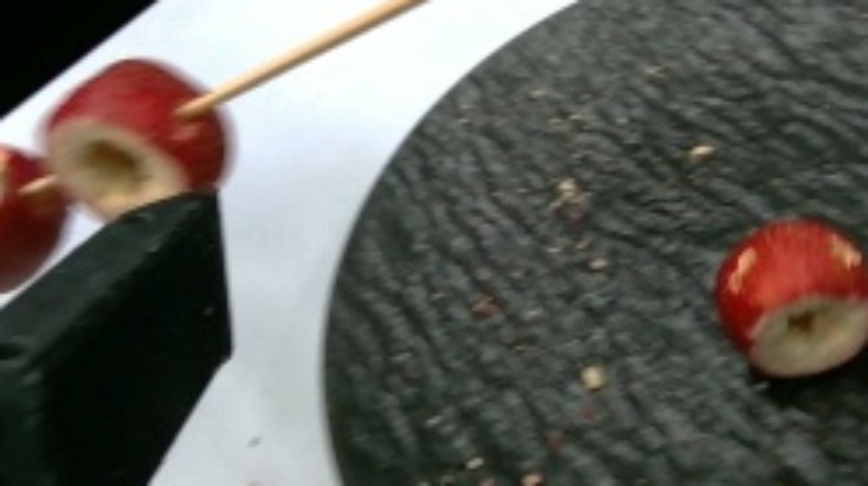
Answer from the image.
[request] From this photo, how wide is the fruit at <792, 281>? Answer in m.
[reply] 0.03
[request] Would you say the fruit at <792, 281> or the plate at <799, 78> is farther from the camera?
[reply] plate
